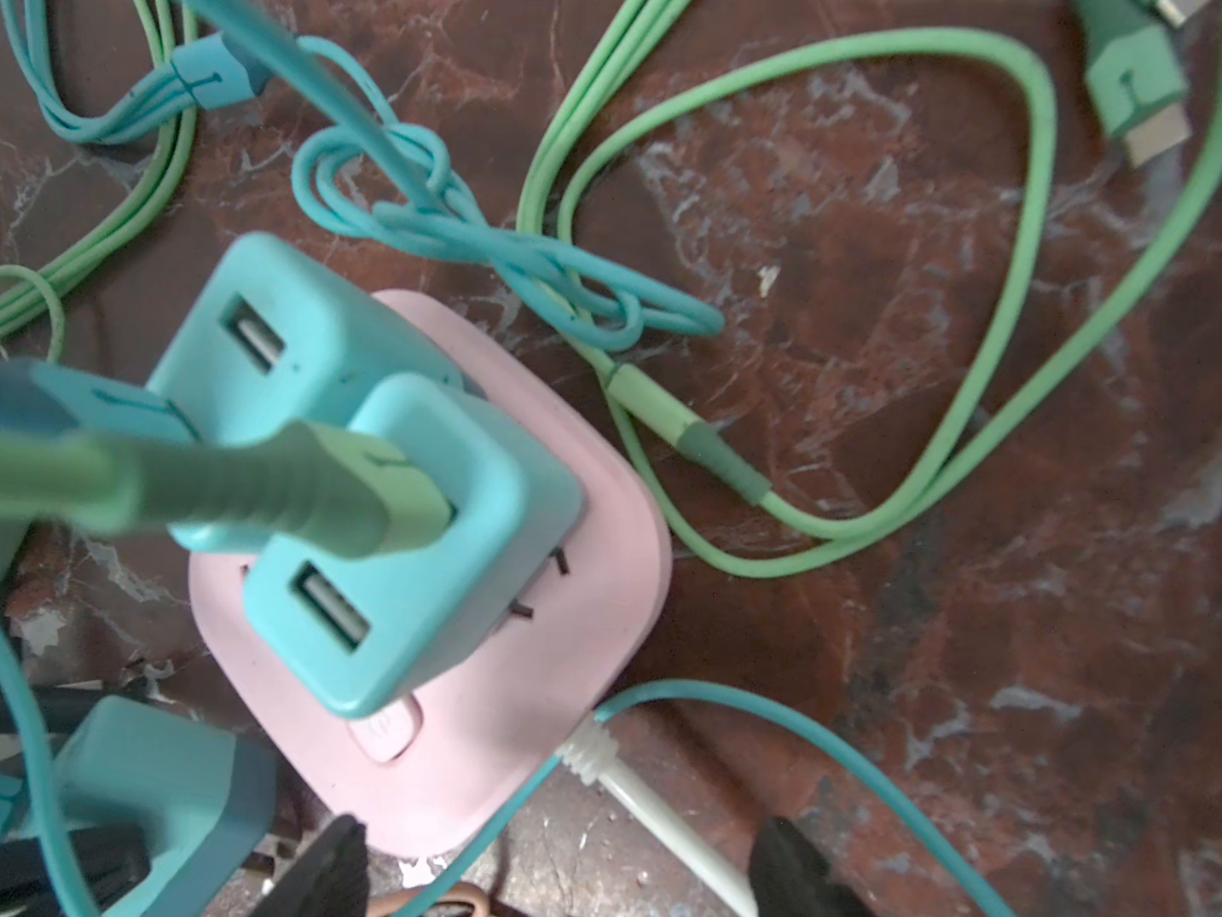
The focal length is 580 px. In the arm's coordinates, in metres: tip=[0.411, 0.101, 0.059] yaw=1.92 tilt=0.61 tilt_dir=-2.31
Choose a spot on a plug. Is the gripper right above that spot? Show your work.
Plug: at (286, 344)
Going straight down, the gripper lands at: (588, 777)
Error right in the picture ≈ -0.025 m
Error up in the picture ≈ 0.071 m
Picture right, in the arm's axes = (cos(yaw), sin(yaw)) = (cos(1.92), sin(1.92)) = (-0.342, 0.940)
Picture up, in the arm's axes = (-sin(yaw), cos(yaw)) = (-0.940, -0.342)
Move = error right × picture right + error up × picture up = -0.025 × (-0.342, 0.940) + 0.071 × (-0.940, -0.342) = (-0.058, -0.048) m
New position = tip + move = (0.411, 0.101) + (-0.058, -0.048) = (0.353, 0.053) m
Distance to move = √((-0.058)² + (-0.048)²) = 0.075 m
Lined up (within 0.02 m)? 0.075 ≥ 0.02, so no
